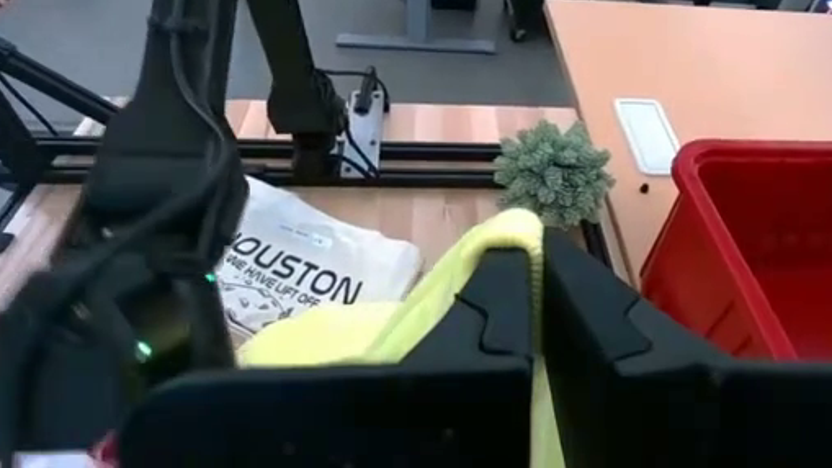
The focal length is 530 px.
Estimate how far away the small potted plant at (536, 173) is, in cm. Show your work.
Actual size ~ 14.1 cm
Endpoints: (495, 172), (611, 177)
Size in pixels = sqrt((611 - 495)**2 + (177 - 172)**2) = 116 px
Depth = focal length * actual size / size in pixels = 530 * 14.1 / 116 = 64.4 cm
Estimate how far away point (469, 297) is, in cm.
7.5
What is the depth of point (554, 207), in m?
0.617
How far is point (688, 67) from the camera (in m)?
1.008
